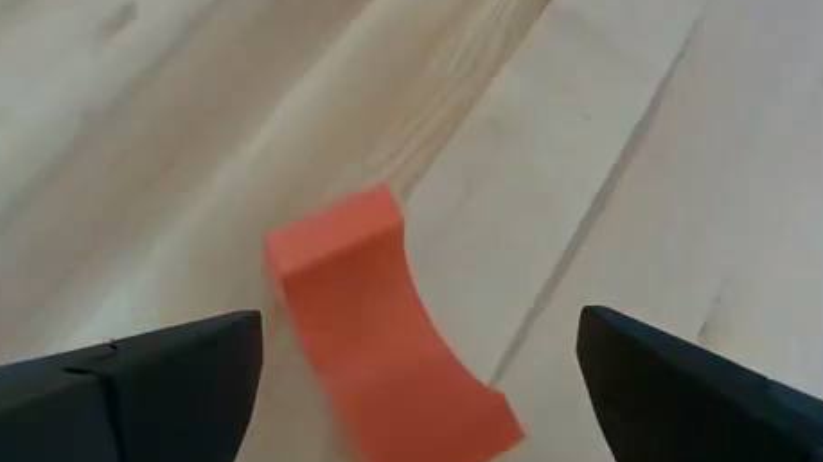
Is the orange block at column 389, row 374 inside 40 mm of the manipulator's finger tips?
Yes

